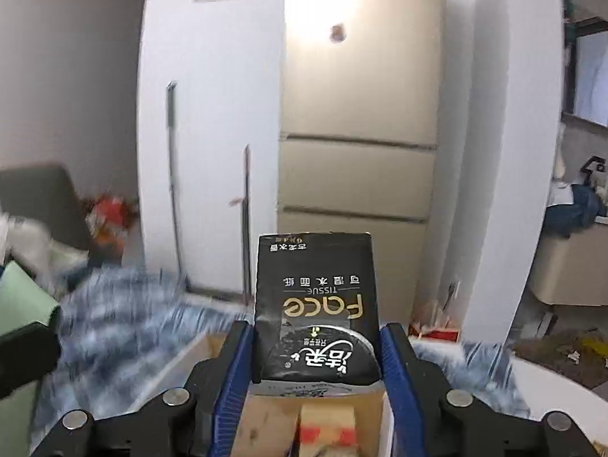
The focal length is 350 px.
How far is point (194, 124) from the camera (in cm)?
164.5
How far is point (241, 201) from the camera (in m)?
1.392
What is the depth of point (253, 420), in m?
0.300
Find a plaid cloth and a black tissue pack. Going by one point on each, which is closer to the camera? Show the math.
Plaid cloth: at (128, 321), depth: about 46.0 cm
Black tissue pack: at (315, 313), depth: about 12.0 cm
Comparison: 12.0 < 46.0
Closer to the camera: black tissue pack
